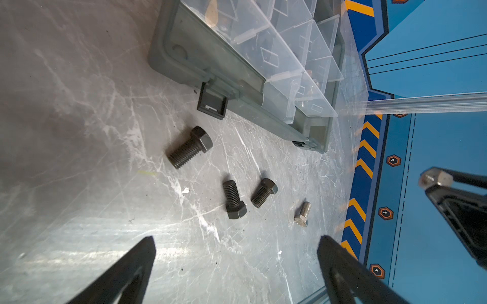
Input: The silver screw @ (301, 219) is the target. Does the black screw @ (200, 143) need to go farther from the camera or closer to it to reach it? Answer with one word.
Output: farther
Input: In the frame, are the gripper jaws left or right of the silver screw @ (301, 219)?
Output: left
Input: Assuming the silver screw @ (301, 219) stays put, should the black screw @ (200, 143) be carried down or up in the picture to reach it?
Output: down
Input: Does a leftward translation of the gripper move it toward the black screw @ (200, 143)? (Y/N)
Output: Y
